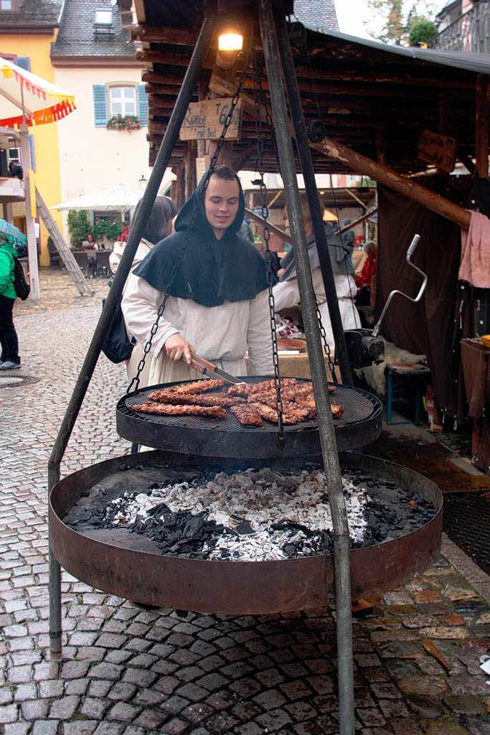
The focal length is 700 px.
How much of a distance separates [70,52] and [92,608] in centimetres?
3028

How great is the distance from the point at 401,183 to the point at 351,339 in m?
1.30

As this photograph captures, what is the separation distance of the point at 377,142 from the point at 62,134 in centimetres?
2556

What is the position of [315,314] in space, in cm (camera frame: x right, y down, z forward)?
(26, -19, 254)

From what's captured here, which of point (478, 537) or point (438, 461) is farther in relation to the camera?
point (438, 461)

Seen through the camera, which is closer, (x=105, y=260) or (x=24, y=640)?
(x=24, y=640)

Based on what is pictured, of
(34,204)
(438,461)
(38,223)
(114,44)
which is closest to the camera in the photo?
(438,461)

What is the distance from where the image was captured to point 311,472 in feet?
11.9

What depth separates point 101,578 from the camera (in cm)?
257

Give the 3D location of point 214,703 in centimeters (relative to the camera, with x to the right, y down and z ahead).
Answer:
(-13, 140, 291)

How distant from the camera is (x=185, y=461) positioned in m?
3.81

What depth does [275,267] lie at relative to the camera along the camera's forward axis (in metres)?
9.86

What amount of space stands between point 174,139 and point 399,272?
5415mm

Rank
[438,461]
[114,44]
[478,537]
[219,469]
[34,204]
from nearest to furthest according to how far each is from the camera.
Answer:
1. [219,469]
2. [478,537]
3. [438,461]
4. [34,204]
5. [114,44]

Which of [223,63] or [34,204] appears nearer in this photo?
[223,63]

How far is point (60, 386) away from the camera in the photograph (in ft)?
30.7

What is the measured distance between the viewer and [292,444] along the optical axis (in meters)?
2.62

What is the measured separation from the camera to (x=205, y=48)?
2.98m

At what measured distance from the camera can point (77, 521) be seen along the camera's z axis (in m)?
3.08

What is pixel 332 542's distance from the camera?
2.76 m

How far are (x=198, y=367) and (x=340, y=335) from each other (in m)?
0.73

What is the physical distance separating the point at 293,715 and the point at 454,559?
188 cm

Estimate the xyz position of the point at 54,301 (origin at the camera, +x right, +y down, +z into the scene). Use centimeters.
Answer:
(-529, -182, 1933)
